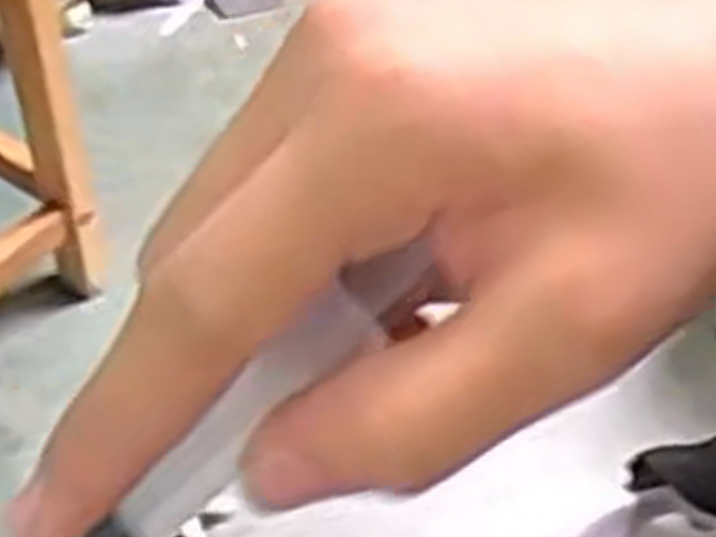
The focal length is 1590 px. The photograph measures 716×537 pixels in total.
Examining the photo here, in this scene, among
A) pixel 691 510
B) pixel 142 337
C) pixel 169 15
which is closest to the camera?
pixel 142 337

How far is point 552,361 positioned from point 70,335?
1.095 metres

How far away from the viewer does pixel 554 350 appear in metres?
0.256

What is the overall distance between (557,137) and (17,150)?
1.052 metres

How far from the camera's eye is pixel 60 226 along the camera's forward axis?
128.8 cm

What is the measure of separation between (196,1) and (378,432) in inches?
57.05

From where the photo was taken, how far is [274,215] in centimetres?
25.0

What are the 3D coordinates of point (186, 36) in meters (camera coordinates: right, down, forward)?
(-0.178, -0.241, 1.641)

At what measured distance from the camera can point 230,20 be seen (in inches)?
65.71

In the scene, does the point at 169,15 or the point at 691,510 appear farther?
the point at 169,15

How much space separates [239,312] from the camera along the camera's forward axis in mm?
249

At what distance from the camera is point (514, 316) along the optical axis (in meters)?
0.253

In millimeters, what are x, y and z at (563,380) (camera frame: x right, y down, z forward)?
(32, 17, 258)

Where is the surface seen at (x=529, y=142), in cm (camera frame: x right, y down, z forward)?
(2.7, -2.0, 25.6)

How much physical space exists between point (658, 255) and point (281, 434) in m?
0.068

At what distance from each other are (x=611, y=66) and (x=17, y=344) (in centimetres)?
107.7

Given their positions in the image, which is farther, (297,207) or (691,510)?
(691,510)

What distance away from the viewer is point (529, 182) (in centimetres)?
25.6

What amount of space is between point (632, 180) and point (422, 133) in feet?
0.120

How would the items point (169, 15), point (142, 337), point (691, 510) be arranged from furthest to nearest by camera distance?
1. point (169, 15)
2. point (691, 510)
3. point (142, 337)

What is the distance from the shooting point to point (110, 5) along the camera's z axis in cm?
162.3

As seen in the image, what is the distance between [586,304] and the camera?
0.255m
